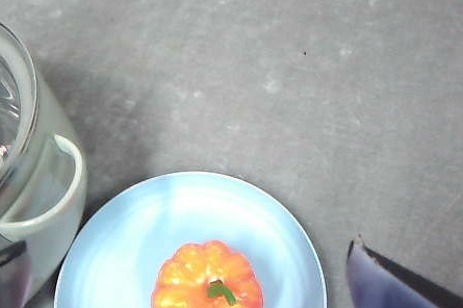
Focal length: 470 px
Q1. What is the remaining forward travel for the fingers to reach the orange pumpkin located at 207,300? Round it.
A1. About 6 inches, forward only.

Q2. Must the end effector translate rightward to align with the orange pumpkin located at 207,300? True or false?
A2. True.

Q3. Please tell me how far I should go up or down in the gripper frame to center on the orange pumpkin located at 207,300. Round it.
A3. You'd move 5 inches down.

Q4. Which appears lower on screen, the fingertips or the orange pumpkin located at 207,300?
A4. The orange pumpkin located at 207,300 is lower in the picture.

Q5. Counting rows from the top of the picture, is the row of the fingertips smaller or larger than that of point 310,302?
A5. The row number is smaller for the fingertips.

